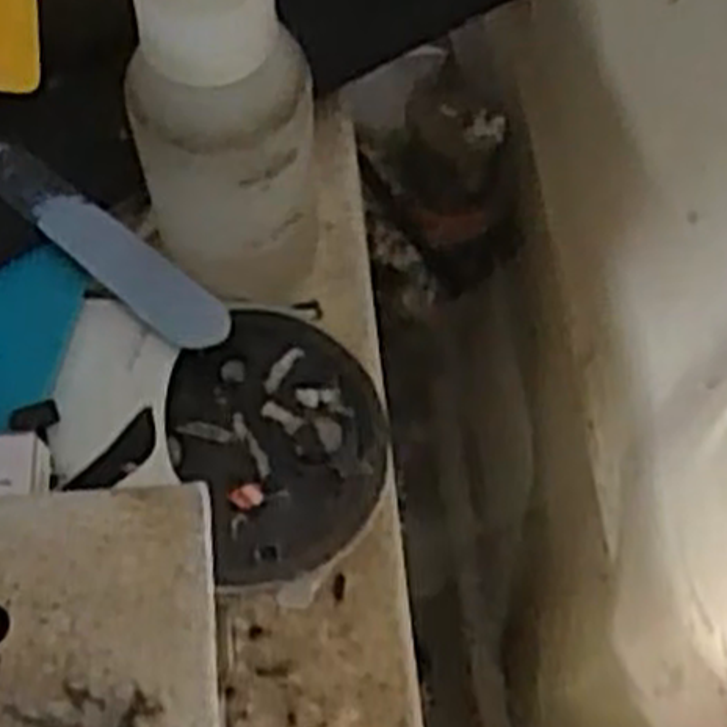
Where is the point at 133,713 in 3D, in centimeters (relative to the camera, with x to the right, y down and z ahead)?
(-3.0, 4.5, 16.5)

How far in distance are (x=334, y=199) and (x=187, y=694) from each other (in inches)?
5.86

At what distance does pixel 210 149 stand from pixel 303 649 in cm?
9.8

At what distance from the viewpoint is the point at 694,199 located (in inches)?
9.78

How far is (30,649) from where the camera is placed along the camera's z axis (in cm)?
16.9

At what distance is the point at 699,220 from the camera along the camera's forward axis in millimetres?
250

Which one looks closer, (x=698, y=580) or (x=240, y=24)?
(x=240, y=24)

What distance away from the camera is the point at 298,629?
0.25 m

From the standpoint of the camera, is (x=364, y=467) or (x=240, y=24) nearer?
(x=240, y=24)

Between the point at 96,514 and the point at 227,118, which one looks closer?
the point at 96,514

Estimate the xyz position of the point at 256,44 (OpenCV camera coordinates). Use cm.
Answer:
(-1.8, -5.4, 20.6)

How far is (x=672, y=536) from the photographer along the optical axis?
260 mm

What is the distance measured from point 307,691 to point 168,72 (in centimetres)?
11.9

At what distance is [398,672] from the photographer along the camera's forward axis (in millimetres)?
245

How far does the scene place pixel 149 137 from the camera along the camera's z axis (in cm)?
22.5

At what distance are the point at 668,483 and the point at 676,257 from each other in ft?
0.15

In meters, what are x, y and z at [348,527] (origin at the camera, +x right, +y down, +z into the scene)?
(-0.004, 0.031, 0.250)

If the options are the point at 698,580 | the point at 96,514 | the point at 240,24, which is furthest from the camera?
the point at 698,580

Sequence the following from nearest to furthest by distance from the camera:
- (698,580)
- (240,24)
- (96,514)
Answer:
(96,514) < (240,24) < (698,580)

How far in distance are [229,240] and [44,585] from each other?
9.6 cm

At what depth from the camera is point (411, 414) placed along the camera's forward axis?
0.42 metres

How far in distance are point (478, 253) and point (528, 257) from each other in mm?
39

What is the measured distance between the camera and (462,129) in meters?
0.37
